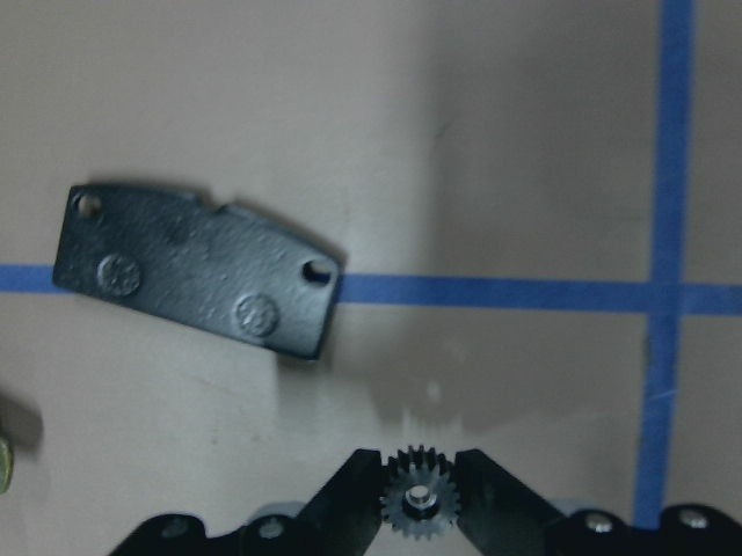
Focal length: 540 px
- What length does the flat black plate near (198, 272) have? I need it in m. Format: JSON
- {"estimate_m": 0.090}
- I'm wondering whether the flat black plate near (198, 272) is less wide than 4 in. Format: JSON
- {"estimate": true}
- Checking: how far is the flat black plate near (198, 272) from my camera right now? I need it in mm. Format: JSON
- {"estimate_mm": 168}
